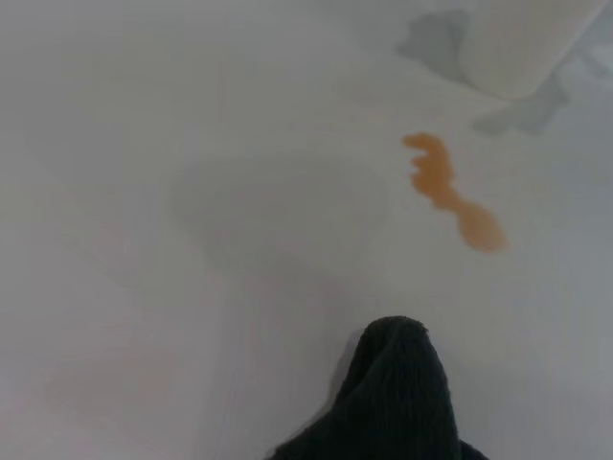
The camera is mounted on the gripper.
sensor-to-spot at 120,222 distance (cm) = 24.5
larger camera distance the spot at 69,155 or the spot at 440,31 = spot at 440,31
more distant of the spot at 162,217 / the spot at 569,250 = spot at 569,250
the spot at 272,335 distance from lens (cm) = 23.0
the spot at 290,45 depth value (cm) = 34.0
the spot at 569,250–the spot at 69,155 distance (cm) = 24.2
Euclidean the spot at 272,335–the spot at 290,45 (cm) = 18.5
